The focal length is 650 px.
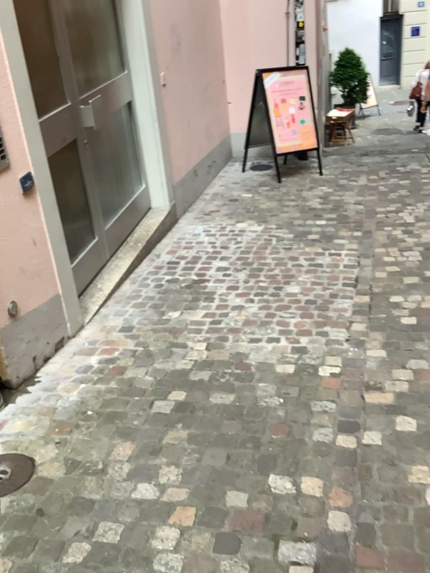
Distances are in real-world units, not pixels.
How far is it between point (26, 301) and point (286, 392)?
132cm

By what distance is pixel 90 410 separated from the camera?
111 inches

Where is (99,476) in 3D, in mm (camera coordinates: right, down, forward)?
(-415, 683, 2356)

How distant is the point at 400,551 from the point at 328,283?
7.49ft

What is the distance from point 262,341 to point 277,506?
130 centimetres

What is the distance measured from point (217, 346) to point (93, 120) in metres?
1.96

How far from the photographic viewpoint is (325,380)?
2940mm

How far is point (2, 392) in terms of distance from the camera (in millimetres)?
2943

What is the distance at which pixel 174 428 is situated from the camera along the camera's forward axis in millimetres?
2635

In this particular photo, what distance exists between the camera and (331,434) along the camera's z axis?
2529 mm

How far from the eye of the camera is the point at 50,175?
12.3ft

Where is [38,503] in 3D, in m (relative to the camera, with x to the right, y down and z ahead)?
(-0.60, 0.74, 2.24)

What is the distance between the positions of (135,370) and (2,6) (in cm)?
176

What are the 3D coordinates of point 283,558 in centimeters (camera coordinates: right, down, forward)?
(20, 81, 194)

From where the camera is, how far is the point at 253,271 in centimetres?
437

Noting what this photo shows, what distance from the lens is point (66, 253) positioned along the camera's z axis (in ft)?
12.9

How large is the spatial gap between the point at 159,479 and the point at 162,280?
2.13 m

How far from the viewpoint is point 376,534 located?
201 cm
